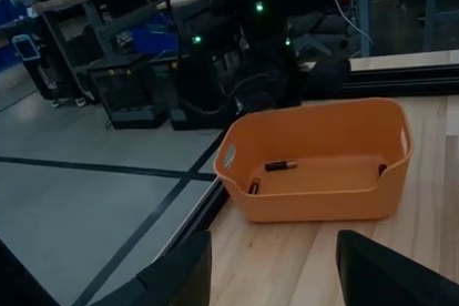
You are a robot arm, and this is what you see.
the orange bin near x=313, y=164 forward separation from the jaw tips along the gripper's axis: 35.2 cm
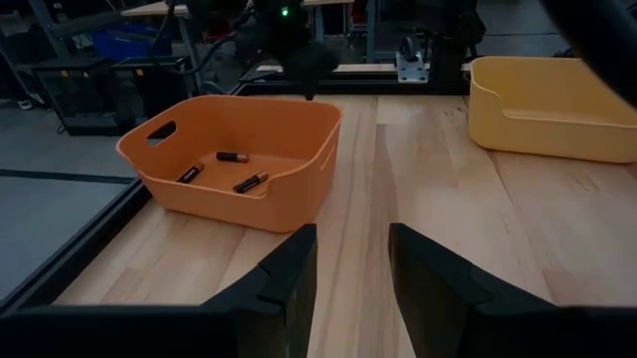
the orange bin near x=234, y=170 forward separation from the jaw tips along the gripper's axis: 27.9 cm
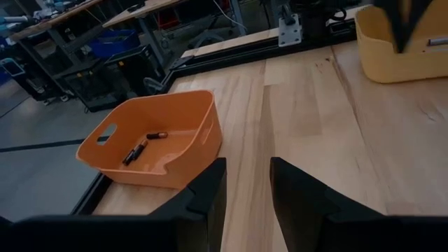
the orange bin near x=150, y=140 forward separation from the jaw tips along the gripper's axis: 30.1 cm
